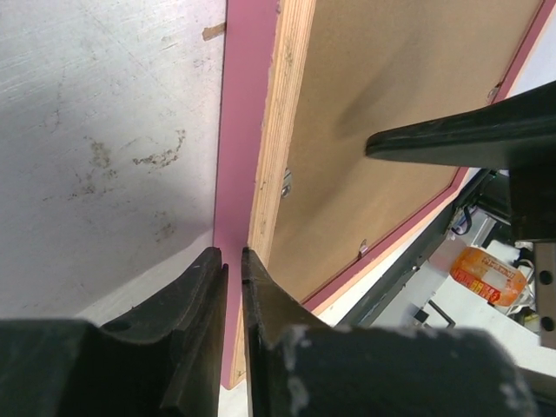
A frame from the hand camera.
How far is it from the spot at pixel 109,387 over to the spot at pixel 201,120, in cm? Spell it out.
Ten centimetres.
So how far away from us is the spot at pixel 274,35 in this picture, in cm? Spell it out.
Ten centimetres.
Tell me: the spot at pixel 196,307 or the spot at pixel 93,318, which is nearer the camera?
The spot at pixel 196,307.
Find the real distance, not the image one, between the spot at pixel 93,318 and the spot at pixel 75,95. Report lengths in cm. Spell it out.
Eight centimetres.
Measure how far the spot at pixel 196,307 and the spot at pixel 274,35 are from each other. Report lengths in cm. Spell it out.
Seven centimetres.
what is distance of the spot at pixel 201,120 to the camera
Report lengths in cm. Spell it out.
Twelve centimetres.
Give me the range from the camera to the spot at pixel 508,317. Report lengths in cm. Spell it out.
Two hundred forty-two centimetres.
